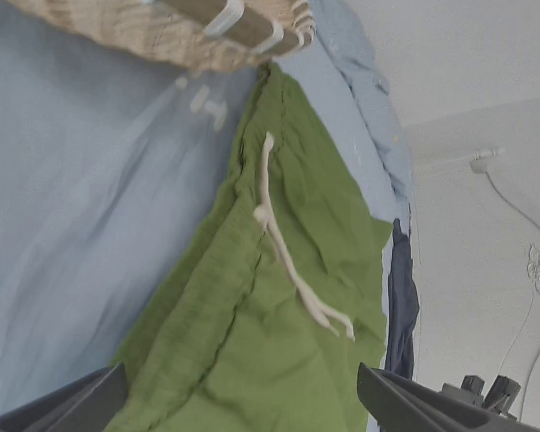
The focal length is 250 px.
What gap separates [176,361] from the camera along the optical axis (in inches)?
3.80

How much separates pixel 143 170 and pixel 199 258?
0.198 feet

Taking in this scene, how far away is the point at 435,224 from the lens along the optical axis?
110.6 cm

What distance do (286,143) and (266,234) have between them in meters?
0.10

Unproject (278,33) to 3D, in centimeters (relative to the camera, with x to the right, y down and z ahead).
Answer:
(0.5, -8.1, 10.1)

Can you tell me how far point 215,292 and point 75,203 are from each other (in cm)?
8.1

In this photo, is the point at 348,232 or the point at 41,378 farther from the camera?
the point at 348,232

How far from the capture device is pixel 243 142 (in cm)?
17.0

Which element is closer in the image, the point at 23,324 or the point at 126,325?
the point at 23,324

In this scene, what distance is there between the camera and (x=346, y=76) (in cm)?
59.5

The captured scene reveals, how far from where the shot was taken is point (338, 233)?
24.8 centimetres

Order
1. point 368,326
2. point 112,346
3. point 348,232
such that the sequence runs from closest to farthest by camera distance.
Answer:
1. point 112,346
2. point 348,232
3. point 368,326

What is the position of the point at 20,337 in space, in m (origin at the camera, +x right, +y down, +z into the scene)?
(-0.102, 0.047, 0.066)

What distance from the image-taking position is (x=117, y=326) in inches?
4.10

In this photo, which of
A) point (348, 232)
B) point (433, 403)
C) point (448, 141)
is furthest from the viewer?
point (448, 141)

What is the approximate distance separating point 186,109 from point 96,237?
0.349 ft

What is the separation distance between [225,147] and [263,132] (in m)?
0.03

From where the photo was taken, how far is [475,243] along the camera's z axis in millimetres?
931

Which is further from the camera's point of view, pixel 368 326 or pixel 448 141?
pixel 448 141

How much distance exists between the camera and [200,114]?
0.576ft

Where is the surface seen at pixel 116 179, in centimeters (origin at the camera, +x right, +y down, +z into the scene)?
(-7.9, -2.1, 11.7)

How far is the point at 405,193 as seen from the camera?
0.90 m

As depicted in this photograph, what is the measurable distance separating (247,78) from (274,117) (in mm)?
66
